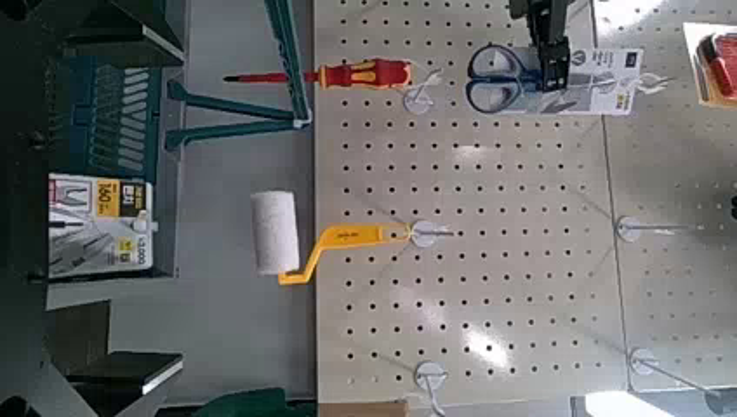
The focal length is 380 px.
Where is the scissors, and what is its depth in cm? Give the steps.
Pixel: (503, 80)
Endpoints: (483, 47), (512, 103)
Size in pixels = sqrt((512 - 483)^2 + (103 - 47)^2) = 63 px
Real size: about 7.5 cm
Distance = focal length * real size / size in pixels = 380 * 7.5 / 63 = 45.2 cm
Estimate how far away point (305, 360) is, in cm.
48.1
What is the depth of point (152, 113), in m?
0.33
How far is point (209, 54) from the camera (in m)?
0.52
